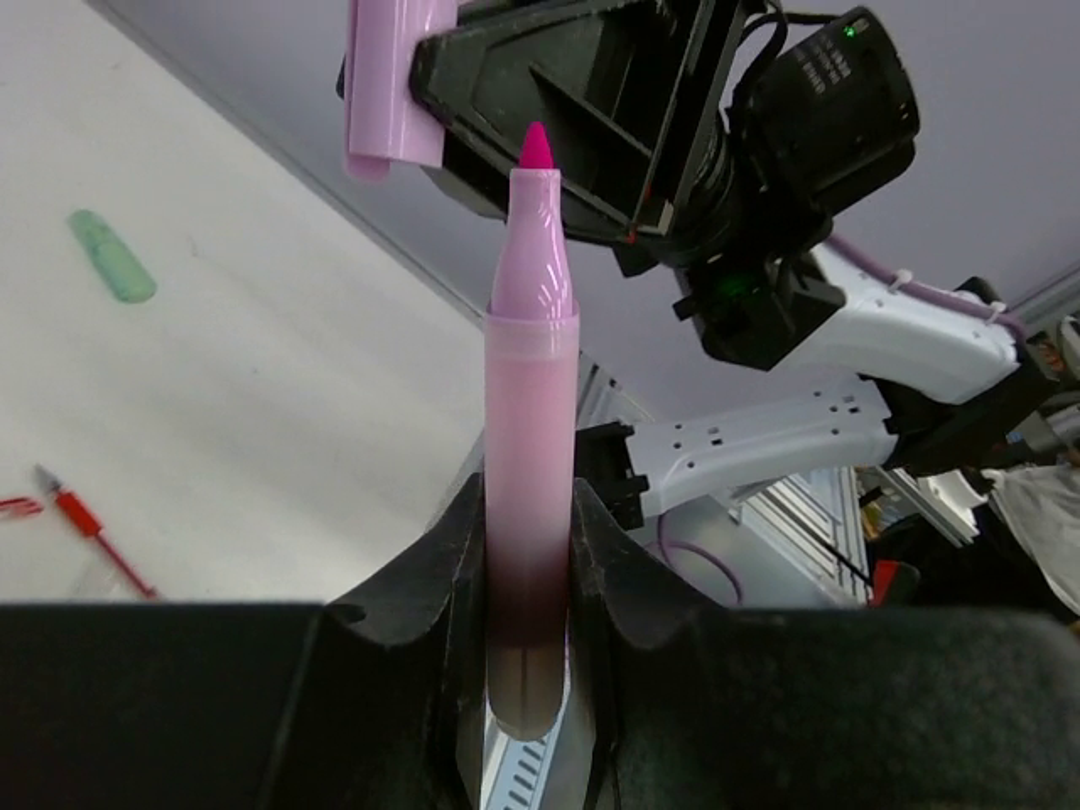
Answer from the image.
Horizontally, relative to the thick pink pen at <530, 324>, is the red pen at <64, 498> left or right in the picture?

left

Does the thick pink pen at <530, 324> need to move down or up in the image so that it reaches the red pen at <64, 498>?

down

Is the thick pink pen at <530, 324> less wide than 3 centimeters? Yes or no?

yes

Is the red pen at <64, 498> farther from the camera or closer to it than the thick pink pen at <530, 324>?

farther

